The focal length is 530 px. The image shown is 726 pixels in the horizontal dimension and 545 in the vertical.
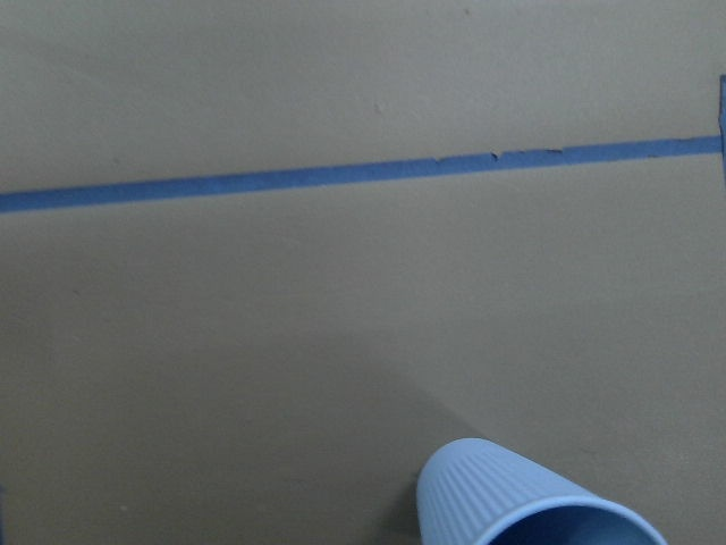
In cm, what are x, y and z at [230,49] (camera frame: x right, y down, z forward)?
(-6.8, -11.6, 27.0)

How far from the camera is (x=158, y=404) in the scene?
265 mm

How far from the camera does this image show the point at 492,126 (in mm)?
282

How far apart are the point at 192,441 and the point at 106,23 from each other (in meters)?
0.21

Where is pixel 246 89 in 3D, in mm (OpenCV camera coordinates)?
(-60, -96, 271)

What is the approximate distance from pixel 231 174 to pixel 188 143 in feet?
0.09

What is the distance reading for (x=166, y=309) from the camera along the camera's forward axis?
266 mm

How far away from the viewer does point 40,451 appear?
0.26m

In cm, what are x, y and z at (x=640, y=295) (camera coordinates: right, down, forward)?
(15.1, 1.1, 28.8)

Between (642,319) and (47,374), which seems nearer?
(47,374)

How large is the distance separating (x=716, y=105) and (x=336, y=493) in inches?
11.69

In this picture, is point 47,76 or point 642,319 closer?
point 47,76

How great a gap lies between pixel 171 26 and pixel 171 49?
1.2 cm

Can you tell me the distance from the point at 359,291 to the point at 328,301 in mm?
17

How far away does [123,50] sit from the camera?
0.870 ft

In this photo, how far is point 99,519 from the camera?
262 mm

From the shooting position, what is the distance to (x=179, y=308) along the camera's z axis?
26.7 cm

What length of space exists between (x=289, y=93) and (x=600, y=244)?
0.605 ft

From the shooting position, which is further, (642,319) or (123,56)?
(642,319)

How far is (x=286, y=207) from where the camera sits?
0.27 meters

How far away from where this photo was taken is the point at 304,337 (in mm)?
272
